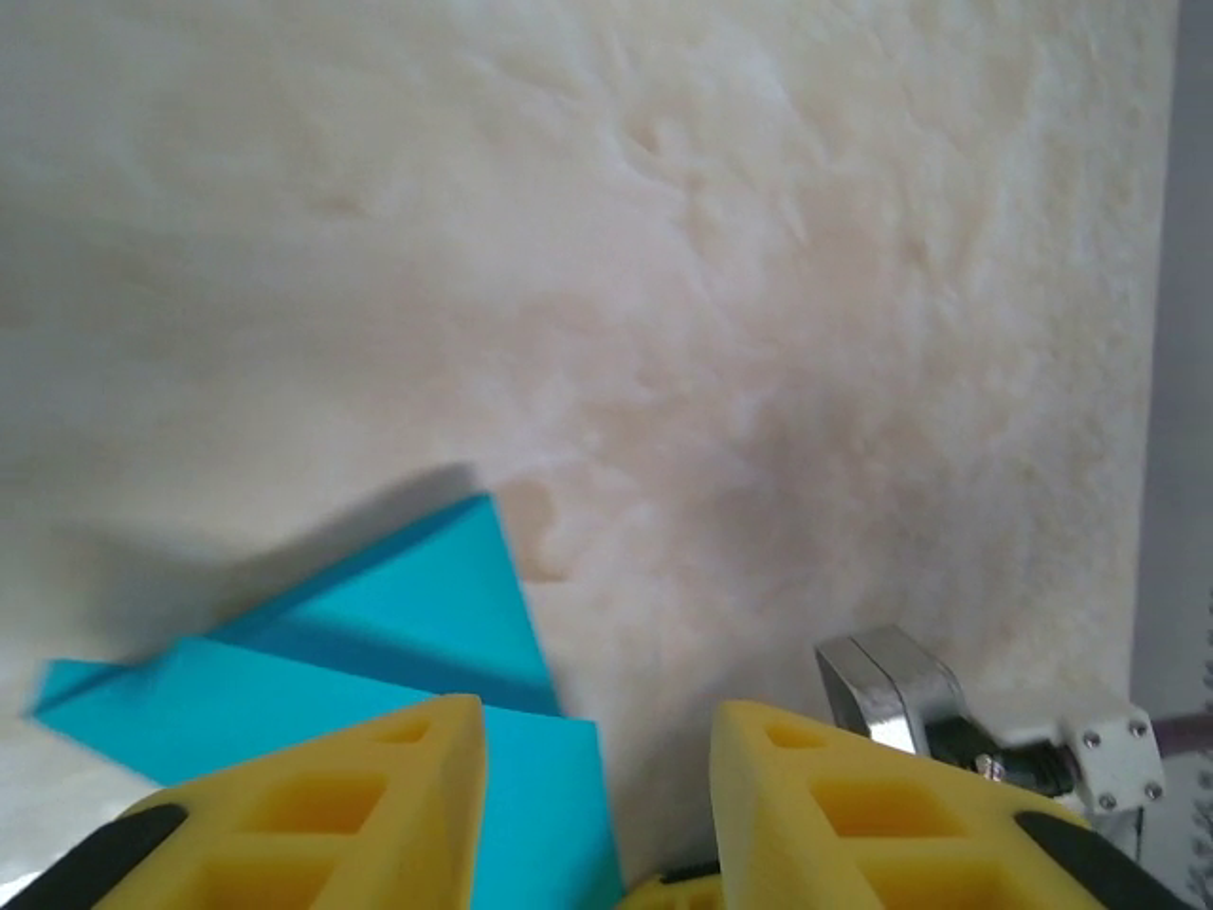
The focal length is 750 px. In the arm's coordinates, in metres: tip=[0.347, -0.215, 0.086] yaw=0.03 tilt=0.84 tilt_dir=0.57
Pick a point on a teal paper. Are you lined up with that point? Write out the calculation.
Teal paper: pixel (213, 706)
Going straight down, the gripper lands at: (368, 628)
Gap right in the image ≈ -0.027 m
Gap up in the image ≈ -0.008 m
Image right, in the arm's axes = (cos(yaw), sin(yaw)) = (cos(0.03), sin(0.03)) = (1.000, 0.030)
Image up, in the arm's axes = (-sin(yaw), cos(yaw)) = (-0.030, 1.000)
Move = gap right × image right + gap up × image up = -0.027 × (1.000, 0.030) + (-0.008) × (-0.030, 1.000) = (-0.027, -0.009) m
New position = tip + move = (0.347, -0.215) + (-0.027, -0.009) = (0.320, -0.224) m
Length of the move = √((-0.027)² + (-0.009)²) = 0.028 m
Lined up (within 0.02 m)? 0.028 ≥ 0.02, so no
